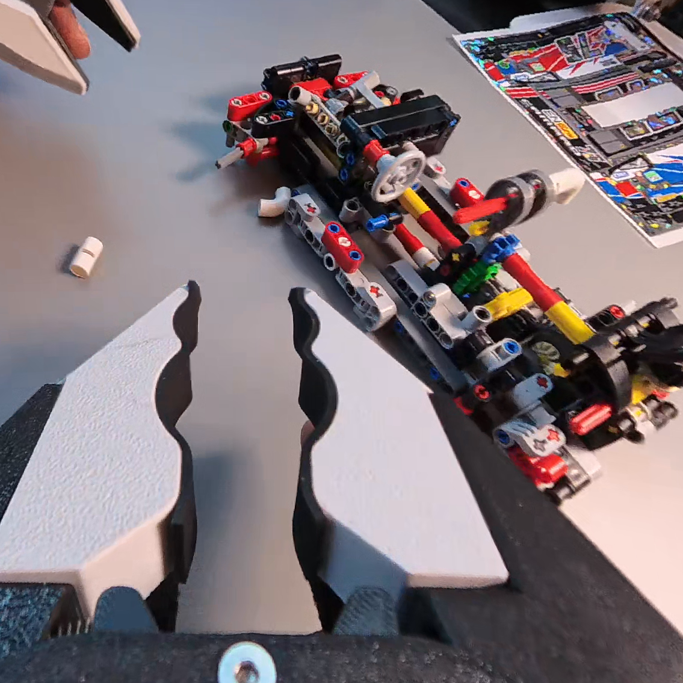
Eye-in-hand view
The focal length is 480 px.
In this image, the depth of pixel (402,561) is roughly 6.7 centimetres.
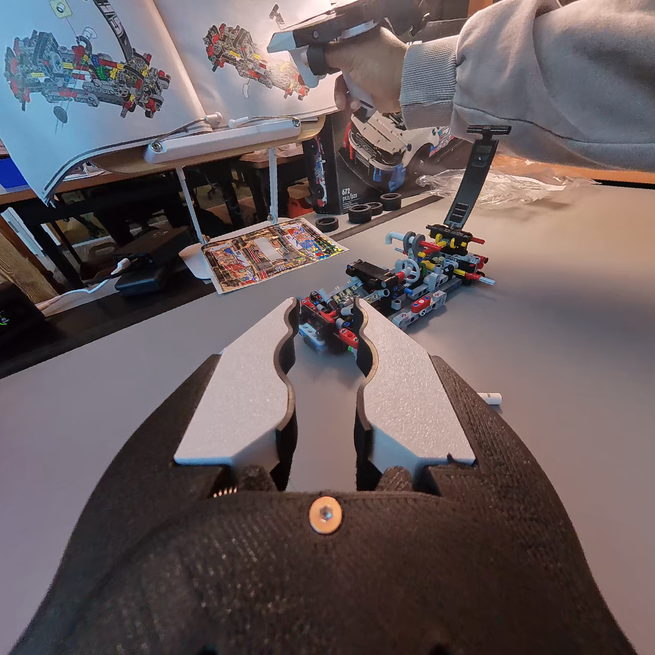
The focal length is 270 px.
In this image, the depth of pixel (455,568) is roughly 4.4 centimetres.
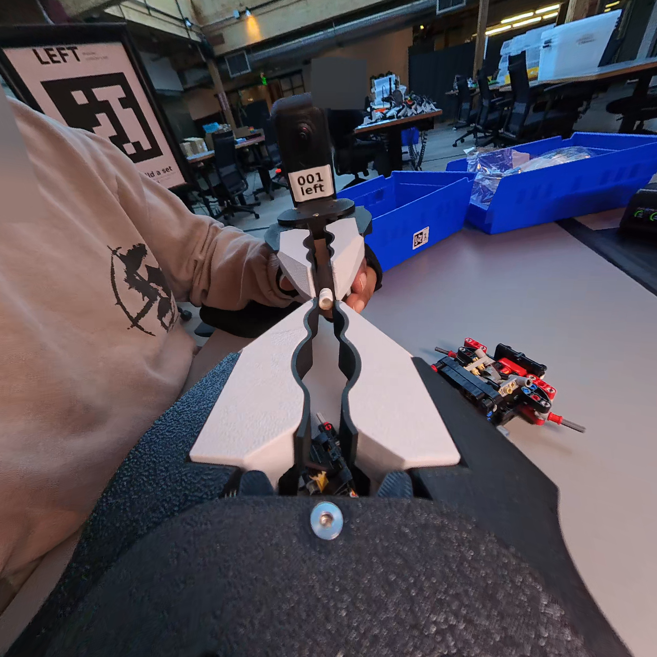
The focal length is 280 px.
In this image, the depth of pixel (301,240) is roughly 20.7 centimetres.
